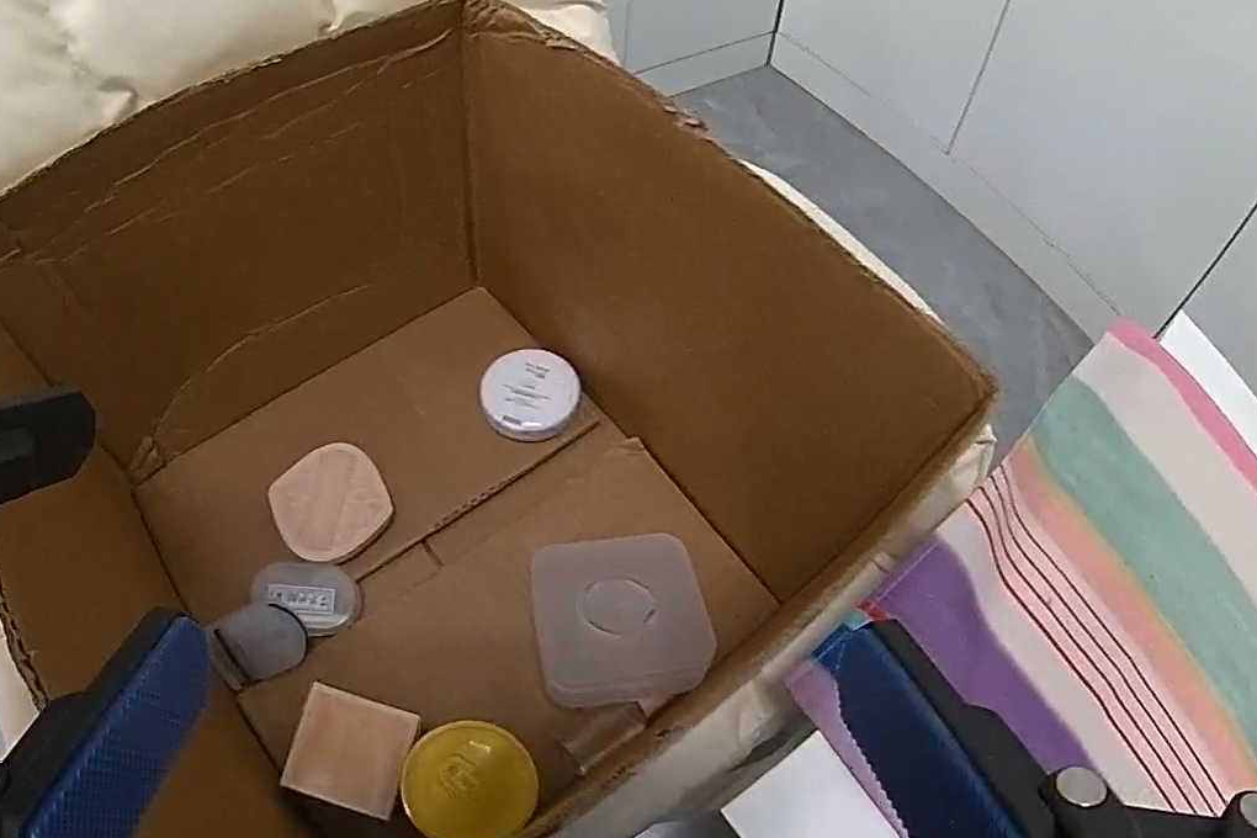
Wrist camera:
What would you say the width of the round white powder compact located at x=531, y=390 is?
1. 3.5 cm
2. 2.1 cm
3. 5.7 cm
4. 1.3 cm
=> 3.
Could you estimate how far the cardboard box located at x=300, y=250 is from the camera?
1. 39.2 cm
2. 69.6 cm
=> 1.
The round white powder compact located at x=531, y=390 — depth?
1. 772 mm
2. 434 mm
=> 2.
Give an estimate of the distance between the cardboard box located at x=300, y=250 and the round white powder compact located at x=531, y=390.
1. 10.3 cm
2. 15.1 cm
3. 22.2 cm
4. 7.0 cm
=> 2.
